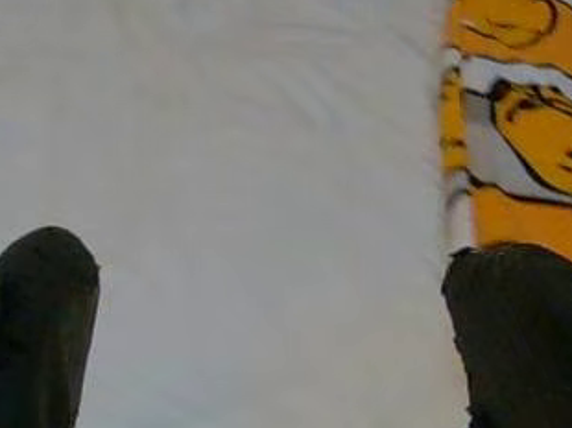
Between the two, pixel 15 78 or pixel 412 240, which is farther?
pixel 15 78

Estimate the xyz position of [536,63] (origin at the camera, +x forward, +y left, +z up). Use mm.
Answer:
(613, -194, 118)

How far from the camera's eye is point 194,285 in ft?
1.290

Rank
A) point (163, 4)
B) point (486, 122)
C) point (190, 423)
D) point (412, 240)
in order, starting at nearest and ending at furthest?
point (190, 423)
point (412, 240)
point (486, 122)
point (163, 4)

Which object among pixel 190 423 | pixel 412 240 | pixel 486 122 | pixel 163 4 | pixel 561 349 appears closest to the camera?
pixel 561 349

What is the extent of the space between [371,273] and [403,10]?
36.1cm

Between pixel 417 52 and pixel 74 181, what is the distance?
316 mm

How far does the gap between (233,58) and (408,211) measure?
0.700 ft

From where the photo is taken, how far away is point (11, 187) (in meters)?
0.440

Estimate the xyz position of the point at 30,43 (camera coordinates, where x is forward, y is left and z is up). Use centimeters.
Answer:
(58.1, 20.2, 13.4)

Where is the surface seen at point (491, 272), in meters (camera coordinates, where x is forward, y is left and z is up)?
(0.095, -0.025, -0.007)

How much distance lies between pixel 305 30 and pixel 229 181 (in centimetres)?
23.0

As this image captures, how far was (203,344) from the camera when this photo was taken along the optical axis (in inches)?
14.31

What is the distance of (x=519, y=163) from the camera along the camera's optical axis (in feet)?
1.624

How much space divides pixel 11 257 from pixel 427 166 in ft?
1.402

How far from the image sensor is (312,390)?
1.149ft

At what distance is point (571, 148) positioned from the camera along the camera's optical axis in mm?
514

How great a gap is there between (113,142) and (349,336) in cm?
21.1

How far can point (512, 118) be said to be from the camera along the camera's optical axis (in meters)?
0.538

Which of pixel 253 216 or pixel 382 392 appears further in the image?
pixel 253 216

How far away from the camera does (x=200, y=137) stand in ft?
1.651

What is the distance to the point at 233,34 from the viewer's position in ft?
2.060
